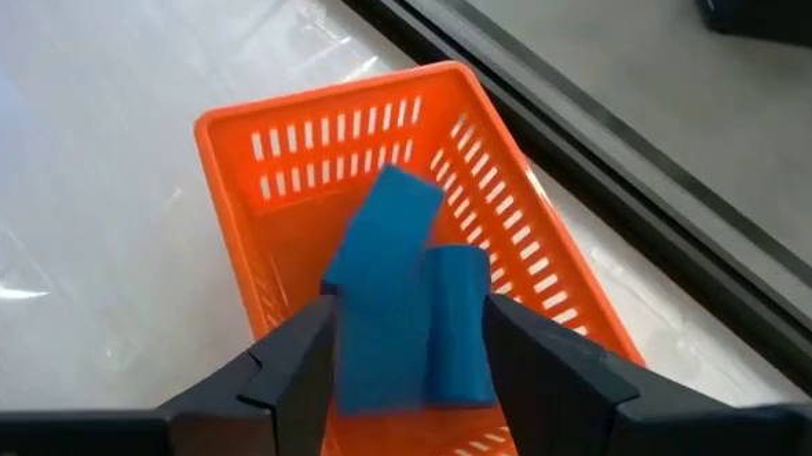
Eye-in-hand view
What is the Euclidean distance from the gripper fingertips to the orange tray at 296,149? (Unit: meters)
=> 0.107 metres.
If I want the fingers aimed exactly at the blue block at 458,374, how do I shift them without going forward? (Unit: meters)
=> Right: 0.019 metres, down: 0.047 metres.
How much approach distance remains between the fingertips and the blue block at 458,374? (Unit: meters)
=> 0.040 metres.
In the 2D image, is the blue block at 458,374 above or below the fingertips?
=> Below.
